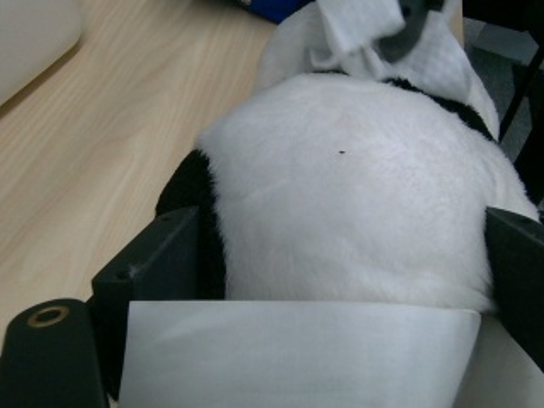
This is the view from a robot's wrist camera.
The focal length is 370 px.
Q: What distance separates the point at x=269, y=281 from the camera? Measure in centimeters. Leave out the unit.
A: 8
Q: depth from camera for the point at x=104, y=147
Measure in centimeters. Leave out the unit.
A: 26
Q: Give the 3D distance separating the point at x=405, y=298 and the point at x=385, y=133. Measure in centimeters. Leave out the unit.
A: 4
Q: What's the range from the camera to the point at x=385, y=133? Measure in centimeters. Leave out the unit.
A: 9
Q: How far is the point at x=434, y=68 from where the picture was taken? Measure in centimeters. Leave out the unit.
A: 12
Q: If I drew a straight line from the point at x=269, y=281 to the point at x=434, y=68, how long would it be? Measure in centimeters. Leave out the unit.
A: 10
